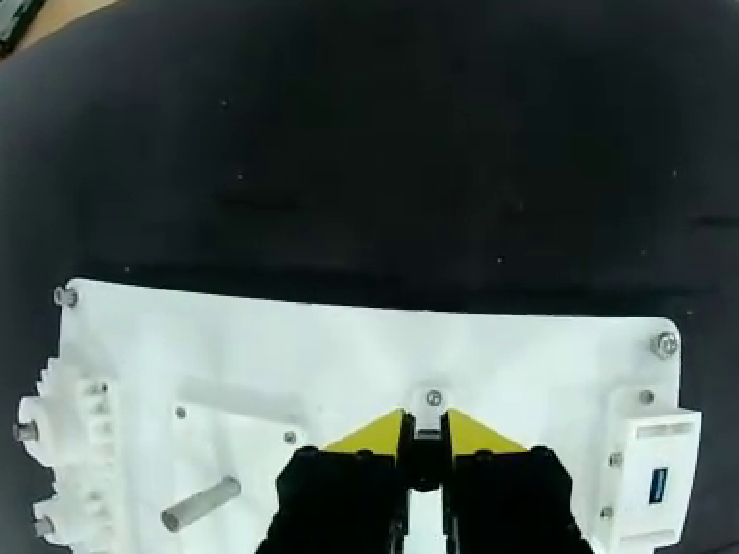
**Question:** Determine the additional camera distance of pixel (124, 151) over pixel (568, 408).
**Answer:** about 0.068 metres

**Question:** Depth reading at pixel (535, 412)?
**Answer:** about 0.128 metres

**Question:** Estimate the camera's range to pixel (233, 410).
**Answer:** about 0.148 metres

**Question:** Based on this photo, what's the distance between pixel (535, 412) and pixel (124, 151)?
**Answer:** about 0.240 metres

**Question:** Guess how far pixel (626, 110) is from the lens.
**Answer:** about 0.143 metres

**Question:** What's the z-distance of pixel (291, 260) from the camera?
**Answer:** about 0.160 metres

